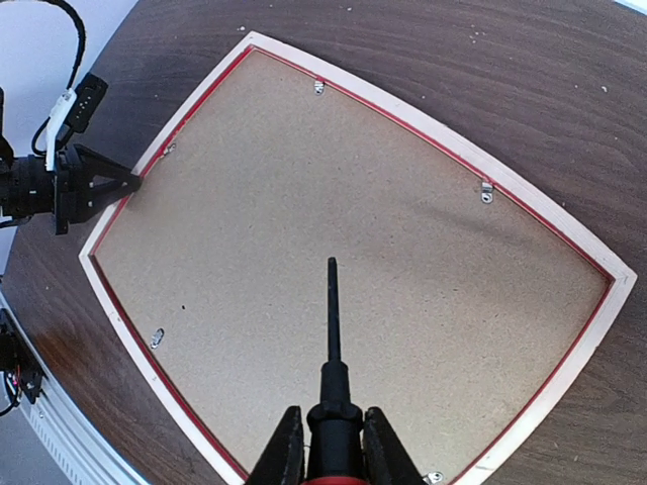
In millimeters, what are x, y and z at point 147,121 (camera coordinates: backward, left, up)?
(-377, 231, 151)

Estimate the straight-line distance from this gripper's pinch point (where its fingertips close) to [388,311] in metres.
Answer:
0.15

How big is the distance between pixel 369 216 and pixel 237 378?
170 mm

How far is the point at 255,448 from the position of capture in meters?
0.24

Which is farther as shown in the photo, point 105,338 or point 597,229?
point 105,338

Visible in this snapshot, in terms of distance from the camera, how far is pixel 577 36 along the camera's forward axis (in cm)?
24.4

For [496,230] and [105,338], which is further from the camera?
[105,338]

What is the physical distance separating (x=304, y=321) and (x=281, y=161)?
0.14 meters

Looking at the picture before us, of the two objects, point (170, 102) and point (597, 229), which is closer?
point (597, 229)

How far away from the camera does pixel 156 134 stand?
0.36 m

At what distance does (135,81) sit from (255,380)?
44.1 centimetres

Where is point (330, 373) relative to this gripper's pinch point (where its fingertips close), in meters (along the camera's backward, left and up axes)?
(-0.003, 0.001, 0.016)

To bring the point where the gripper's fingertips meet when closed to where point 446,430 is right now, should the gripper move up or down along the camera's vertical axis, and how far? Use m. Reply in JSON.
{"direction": "down", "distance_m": 0.080}

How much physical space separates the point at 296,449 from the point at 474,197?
8.89 inches

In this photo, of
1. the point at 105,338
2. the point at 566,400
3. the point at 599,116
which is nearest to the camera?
the point at 566,400

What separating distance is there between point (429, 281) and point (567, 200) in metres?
0.13

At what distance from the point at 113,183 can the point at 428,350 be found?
0.34 meters

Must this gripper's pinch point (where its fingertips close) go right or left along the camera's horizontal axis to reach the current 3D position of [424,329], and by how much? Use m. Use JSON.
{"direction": "right", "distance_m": 0.066}

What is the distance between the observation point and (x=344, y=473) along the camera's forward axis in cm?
6.2

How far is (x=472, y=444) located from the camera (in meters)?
0.20

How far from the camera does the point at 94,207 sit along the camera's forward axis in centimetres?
29.0

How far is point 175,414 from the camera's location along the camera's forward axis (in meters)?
0.27

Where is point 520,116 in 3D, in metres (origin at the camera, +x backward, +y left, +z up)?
(-0.248, -0.163, 0.105)

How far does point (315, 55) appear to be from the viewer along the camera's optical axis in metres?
0.32

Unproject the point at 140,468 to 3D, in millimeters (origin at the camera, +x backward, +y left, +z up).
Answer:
(-277, 206, -249)

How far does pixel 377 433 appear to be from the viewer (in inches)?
2.73

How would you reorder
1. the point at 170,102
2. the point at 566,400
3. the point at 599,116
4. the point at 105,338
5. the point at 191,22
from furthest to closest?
1. the point at 191,22
2. the point at 170,102
3. the point at 105,338
4. the point at 599,116
5. the point at 566,400
